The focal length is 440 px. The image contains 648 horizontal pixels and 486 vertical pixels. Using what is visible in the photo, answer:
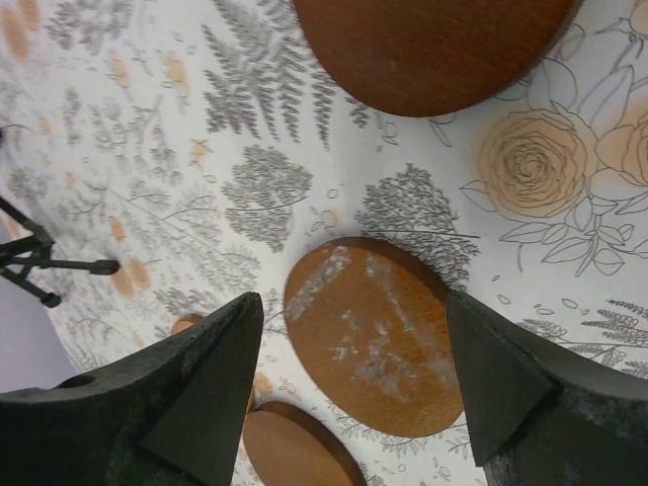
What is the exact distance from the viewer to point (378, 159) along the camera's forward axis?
18.7cm

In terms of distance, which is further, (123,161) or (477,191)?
(123,161)

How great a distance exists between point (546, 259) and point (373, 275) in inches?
2.89

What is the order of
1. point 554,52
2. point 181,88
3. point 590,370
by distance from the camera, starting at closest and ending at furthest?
1. point 590,370
2. point 554,52
3. point 181,88

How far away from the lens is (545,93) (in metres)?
0.138

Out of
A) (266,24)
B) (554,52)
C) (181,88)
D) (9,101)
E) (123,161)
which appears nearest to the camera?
(554,52)

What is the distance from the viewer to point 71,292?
1.607 ft

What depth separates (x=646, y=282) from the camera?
0.138 meters

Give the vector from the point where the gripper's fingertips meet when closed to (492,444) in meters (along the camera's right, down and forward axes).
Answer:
(0.028, 0.026, -0.052)

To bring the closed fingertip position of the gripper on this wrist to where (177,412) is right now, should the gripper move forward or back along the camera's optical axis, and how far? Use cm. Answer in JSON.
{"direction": "back", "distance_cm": 6.7}

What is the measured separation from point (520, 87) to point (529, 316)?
0.087 metres

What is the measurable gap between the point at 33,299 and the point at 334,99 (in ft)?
2.023

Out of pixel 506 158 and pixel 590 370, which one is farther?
pixel 506 158

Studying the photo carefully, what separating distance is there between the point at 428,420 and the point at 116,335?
1.169 ft

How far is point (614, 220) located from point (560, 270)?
2.6 cm

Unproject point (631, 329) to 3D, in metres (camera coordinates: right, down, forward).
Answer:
(0.109, 0.031, 0.146)

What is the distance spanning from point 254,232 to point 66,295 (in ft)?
1.156

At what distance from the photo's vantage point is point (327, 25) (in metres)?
0.167

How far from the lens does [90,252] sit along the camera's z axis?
1.362 feet

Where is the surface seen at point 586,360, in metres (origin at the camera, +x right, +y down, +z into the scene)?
(0.052, 0.024, 0.083)

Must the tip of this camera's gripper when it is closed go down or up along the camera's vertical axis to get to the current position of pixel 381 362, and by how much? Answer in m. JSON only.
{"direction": "down", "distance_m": 0.039}

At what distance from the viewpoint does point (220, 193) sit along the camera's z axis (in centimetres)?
26.4

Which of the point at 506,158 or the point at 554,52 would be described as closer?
the point at 554,52

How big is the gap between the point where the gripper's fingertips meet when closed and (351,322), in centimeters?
7.1

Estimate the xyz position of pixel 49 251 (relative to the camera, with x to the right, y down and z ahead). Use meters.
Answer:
(-0.258, 0.008, 0.430)

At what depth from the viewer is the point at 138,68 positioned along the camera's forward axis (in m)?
0.269

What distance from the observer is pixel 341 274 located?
21.0cm
